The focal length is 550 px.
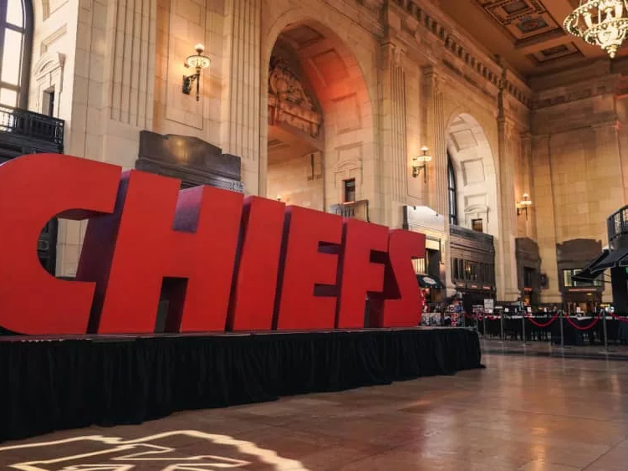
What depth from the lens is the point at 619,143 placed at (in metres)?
32.9

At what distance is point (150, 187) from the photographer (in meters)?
6.30

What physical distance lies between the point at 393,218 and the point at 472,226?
38.6ft

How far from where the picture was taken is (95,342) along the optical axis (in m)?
5.11

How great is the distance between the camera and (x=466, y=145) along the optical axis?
31.6 m

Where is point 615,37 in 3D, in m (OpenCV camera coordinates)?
(7.38, -4.88, 14.09)

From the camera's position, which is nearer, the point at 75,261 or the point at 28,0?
the point at 75,261

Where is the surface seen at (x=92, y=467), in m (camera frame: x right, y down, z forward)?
(-1.53, 1.60, 3.68)

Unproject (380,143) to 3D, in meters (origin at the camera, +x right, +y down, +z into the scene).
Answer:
(2.66, -3.74, 22.56)

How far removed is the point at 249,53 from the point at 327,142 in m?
7.98

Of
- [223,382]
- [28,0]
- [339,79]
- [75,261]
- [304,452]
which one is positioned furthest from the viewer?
[339,79]

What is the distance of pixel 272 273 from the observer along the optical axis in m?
7.75

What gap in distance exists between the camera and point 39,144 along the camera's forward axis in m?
12.4

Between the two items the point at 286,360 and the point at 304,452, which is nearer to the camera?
the point at 304,452

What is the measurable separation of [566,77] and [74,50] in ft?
101

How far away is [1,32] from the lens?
14875 mm

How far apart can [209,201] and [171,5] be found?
9.96m

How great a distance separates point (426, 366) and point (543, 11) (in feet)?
79.6

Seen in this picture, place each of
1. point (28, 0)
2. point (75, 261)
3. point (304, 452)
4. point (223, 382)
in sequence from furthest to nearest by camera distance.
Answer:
point (28, 0) > point (75, 261) > point (223, 382) > point (304, 452)

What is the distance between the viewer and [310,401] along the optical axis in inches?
264

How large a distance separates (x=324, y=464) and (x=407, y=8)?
23.6 meters

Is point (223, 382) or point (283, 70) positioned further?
point (283, 70)

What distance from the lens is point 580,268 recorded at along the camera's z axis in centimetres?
3291
